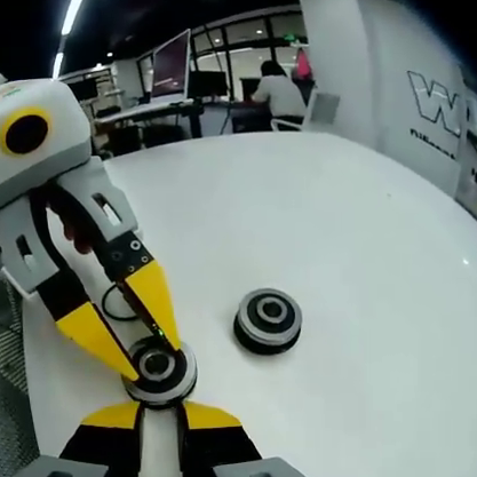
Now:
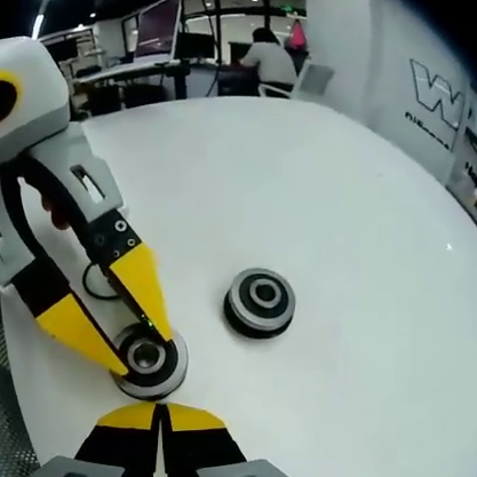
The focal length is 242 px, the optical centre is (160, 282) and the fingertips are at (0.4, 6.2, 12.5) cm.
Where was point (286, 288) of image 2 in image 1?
[292, 305]
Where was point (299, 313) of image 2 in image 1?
[306, 327]
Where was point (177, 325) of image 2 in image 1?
[187, 339]
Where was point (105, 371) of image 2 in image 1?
[117, 376]
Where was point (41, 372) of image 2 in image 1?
[56, 383]
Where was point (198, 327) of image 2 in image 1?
[209, 346]
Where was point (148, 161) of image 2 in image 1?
[164, 196]
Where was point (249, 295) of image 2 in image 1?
[257, 313]
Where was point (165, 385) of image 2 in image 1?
[173, 392]
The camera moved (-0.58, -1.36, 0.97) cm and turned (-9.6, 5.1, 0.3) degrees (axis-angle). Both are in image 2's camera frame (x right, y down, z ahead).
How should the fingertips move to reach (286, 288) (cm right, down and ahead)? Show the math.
Match in image 1: (292, 305)
Lens distortion: large, but it has little effect on this depth
Without the rotation = (292, 305) rotated by (9.6, -5.1, -0.3) degrees = (265, 264)
Shift in y = 264 - 288 = -24 px
Pixels from centre = 264 - 282 = -18 px
Depth = (focal length * move down - pixels from centre * move ahead) / shift = (242 * (-1.36) - (-18) * 0.97) / (-24) = (-329.12 - (-17.46)) / (-24) = -311.66 / (-24) = 13.0 cm
Right of the camera ~ 7.5 cm
Down from the camera ~ 0.4 cm
Offset = (right, down, depth) - fingertips = (7.5, 0.4, 13.0) - (0.4, 6.2, 12.5) = (7.1, -5.8, 0.5) cm
Is that point where the fingertips would close? no
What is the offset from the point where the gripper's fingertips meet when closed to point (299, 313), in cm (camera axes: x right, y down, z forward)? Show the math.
Match in image 1: (306, 327)
Lens distortion: too large to triangulate
Depth by eye ~ 14.4 cm
Right of the camera ~ 9.4 cm
Down from the camera ~ 2.1 cm
Offset = (right, down, depth) - fingertips = (9.4, 2.1, 14.4) - (0.4, 6.2, 12.5) = (9.0, -4.1, 1.9) cm
Is that point where the fingertips would close? no
